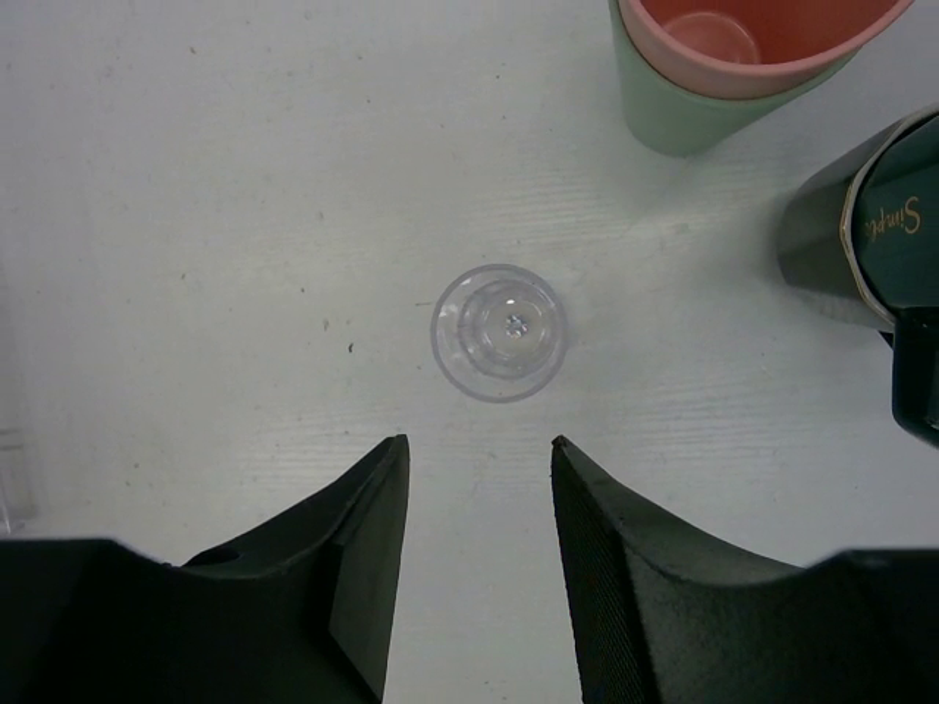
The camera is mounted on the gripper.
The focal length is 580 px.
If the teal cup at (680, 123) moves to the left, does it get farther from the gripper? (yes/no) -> no
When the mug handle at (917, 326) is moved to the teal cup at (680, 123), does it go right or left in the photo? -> left
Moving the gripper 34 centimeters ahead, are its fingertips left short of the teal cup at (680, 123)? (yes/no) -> no
